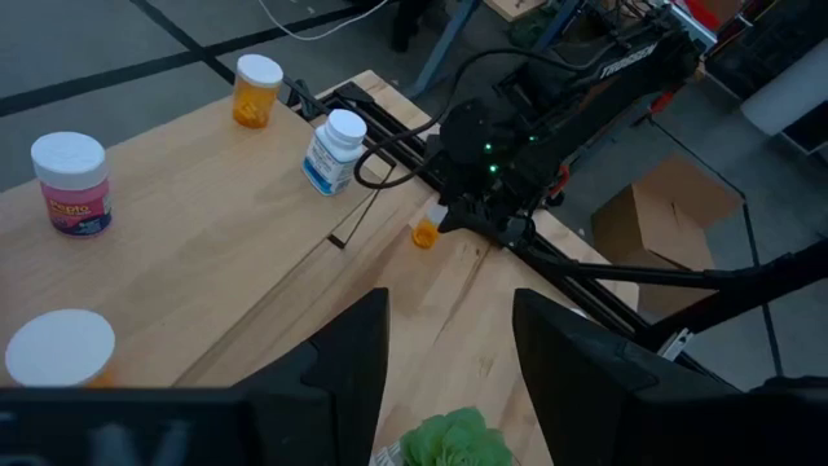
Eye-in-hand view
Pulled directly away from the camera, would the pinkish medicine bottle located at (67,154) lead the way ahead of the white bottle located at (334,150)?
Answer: no
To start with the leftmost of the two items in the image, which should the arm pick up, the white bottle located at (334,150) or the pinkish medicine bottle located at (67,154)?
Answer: the pinkish medicine bottle
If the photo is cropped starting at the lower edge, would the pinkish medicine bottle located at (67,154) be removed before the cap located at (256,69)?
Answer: yes
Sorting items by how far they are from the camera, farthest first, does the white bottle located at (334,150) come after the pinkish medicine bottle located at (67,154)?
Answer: no
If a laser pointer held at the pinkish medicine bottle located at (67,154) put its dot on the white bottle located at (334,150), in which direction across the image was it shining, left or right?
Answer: right
